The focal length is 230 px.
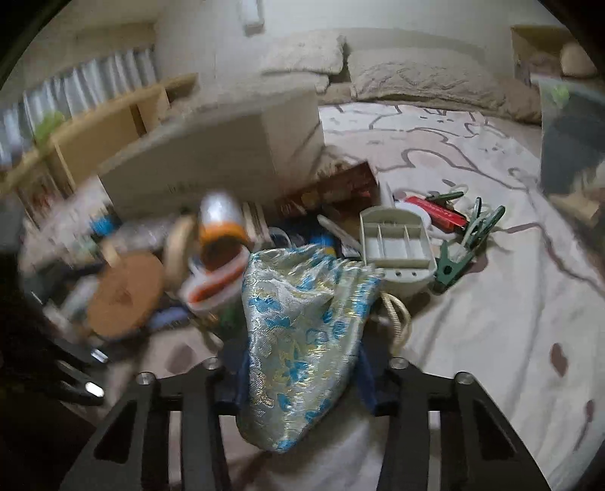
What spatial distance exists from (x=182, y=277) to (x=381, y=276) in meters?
0.16

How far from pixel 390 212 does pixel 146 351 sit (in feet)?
0.71

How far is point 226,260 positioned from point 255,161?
0.315 ft

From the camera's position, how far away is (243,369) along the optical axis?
0.253 feet

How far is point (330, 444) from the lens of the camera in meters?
0.09

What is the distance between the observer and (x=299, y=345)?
9.3cm

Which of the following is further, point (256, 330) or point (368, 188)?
point (368, 188)

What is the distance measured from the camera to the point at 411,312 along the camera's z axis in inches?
5.43

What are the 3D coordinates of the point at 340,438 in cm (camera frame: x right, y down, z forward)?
(1.8, 9.0, 9.2)

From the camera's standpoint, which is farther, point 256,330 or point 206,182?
point 206,182

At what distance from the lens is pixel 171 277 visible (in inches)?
6.86

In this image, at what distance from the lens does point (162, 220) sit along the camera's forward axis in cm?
23.8

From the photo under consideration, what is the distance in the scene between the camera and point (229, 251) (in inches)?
6.78

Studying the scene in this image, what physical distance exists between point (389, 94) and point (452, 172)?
0.63 metres

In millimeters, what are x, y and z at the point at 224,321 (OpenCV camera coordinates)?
(-49, 37, 134)

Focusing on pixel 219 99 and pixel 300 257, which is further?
pixel 219 99

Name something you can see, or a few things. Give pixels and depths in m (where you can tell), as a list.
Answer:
- trailing cord (397,317)
- compartment tray (392,245): 0.151 m
- brocade pouch (302,332): 0.095 m

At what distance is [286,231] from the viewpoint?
19.8 centimetres
